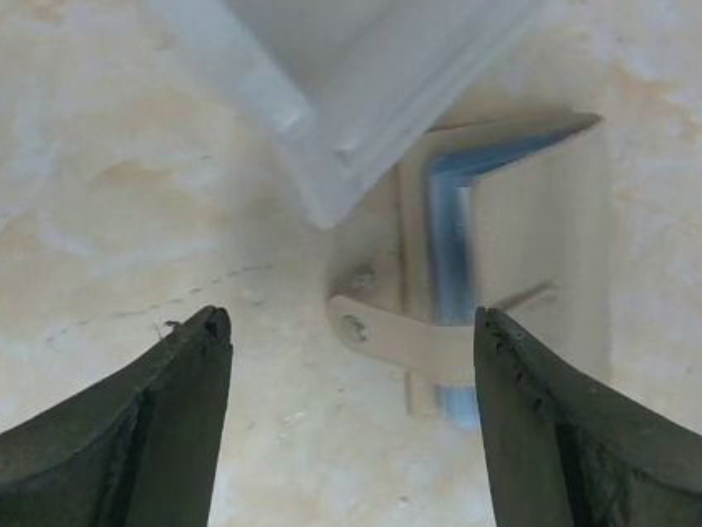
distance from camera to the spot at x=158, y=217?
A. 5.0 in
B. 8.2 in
B. 8.2 in
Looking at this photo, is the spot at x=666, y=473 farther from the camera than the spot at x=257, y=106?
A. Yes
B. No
B. No
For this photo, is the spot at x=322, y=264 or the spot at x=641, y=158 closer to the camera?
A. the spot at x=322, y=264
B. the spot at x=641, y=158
A. the spot at x=322, y=264
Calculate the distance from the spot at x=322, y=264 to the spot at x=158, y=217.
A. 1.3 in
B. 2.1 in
B. 2.1 in
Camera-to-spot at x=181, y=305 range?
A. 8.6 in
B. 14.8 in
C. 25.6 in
A. 8.6 in
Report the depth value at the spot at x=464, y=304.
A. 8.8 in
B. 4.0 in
A. 8.8 in
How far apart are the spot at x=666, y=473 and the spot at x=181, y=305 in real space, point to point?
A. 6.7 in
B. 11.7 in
A. 6.7 in
